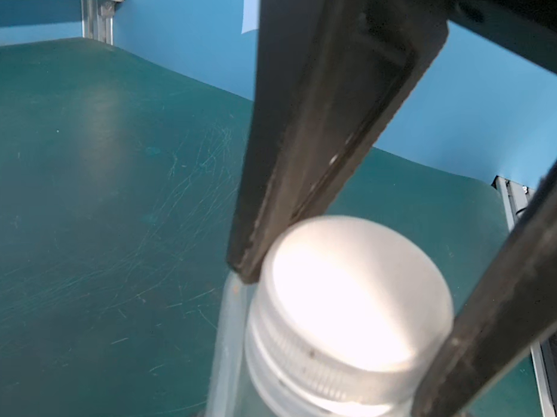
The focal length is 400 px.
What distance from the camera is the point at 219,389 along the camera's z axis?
0.09 meters

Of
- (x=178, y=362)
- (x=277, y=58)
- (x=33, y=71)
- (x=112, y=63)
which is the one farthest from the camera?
(x=112, y=63)

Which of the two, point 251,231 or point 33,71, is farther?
point 33,71

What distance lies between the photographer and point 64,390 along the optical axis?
222 mm

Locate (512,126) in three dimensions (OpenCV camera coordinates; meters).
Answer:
(0.315, -0.102, 0.496)

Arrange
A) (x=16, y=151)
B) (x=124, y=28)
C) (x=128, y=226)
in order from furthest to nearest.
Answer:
1. (x=124, y=28)
2. (x=16, y=151)
3. (x=128, y=226)

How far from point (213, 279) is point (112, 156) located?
0.18 meters

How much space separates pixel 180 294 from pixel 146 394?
6.7cm

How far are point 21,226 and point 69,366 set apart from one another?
121 millimetres

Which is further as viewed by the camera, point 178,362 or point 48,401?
point 178,362

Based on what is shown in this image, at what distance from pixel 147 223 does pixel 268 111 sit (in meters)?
0.28

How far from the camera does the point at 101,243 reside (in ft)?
1.01

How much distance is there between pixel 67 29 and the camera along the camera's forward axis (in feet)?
2.13

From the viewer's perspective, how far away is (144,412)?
219mm

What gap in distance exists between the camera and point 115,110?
47.6 cm

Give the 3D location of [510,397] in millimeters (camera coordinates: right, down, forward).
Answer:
(159, 121, 257)

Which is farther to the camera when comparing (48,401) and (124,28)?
(124,28)

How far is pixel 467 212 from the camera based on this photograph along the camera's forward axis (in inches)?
17.51

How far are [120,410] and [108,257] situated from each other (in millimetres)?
108

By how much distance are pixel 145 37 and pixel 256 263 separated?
673mm

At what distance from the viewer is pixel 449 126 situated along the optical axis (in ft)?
1.73

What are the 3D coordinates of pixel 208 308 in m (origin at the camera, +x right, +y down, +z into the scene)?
(-0.043, 0.061, 0.277)

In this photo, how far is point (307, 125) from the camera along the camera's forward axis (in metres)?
0.07
